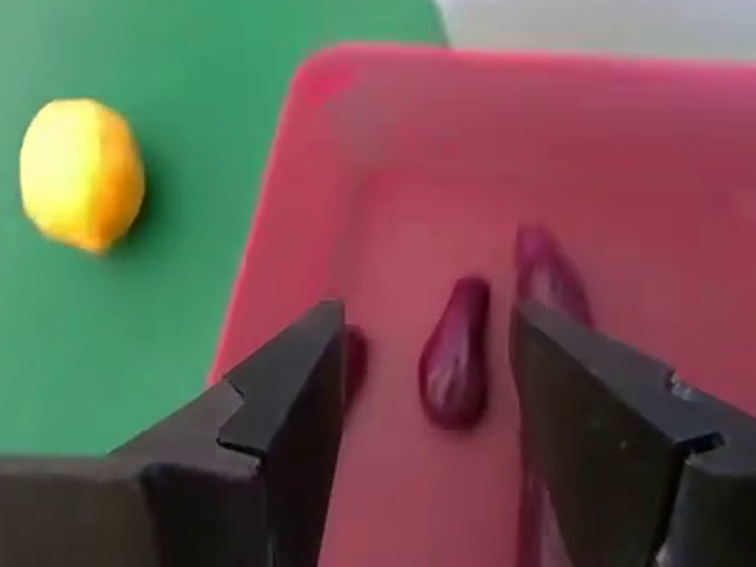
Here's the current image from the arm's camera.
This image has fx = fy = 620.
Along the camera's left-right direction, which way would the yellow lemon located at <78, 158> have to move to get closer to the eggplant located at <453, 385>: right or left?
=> Right
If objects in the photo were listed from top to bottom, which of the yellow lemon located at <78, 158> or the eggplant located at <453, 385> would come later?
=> The eggplant
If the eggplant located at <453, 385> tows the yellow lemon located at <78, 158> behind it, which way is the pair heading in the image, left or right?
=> Right
